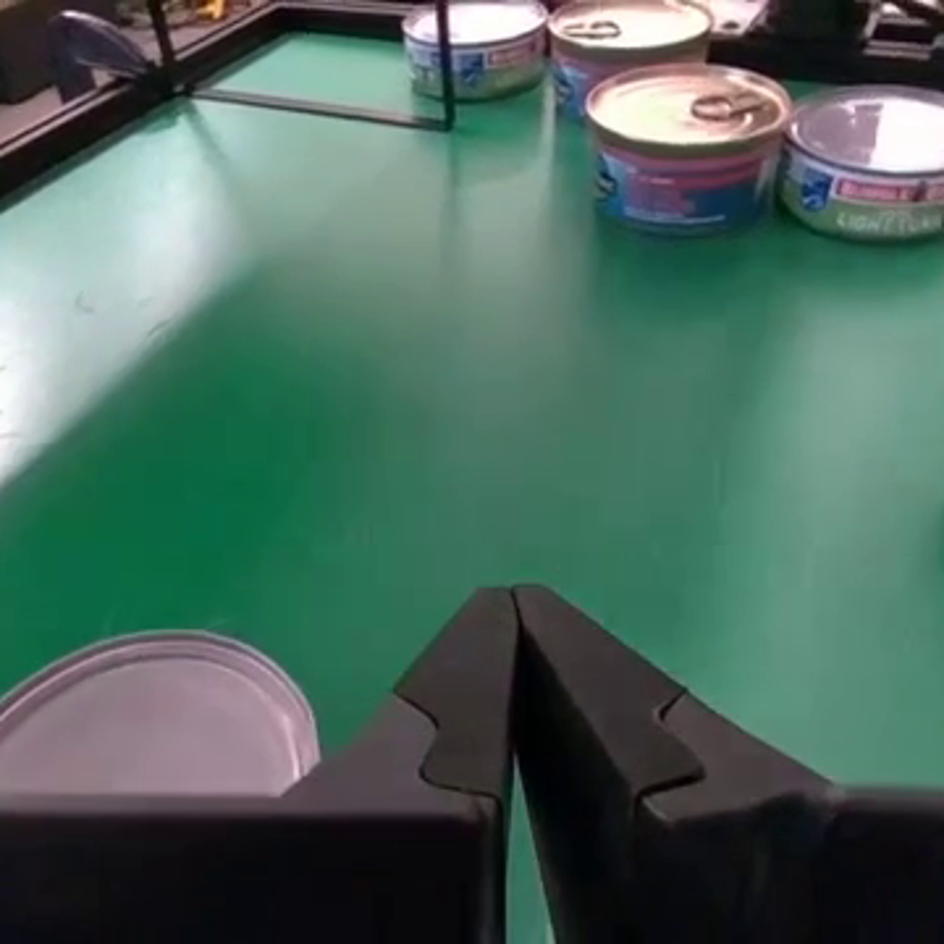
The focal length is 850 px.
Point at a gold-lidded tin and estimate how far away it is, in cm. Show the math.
Position in the image: (696, 137)
Edges: (596, 148), (777, 148)
Apparent size = 777 - 596 = 181 px
Real size ≈ 7.5 cm
Distance from the camera = focal length · real size / apparent size = 850 · 7.5 / 181 = 35.2 cm
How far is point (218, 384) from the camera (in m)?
0.322
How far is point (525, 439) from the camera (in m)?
0.285
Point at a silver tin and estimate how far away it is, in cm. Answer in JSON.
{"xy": [887, 158], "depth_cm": 34.1}
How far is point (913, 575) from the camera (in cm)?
23.1
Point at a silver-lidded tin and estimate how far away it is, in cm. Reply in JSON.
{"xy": [135, 722], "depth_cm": 18.2}
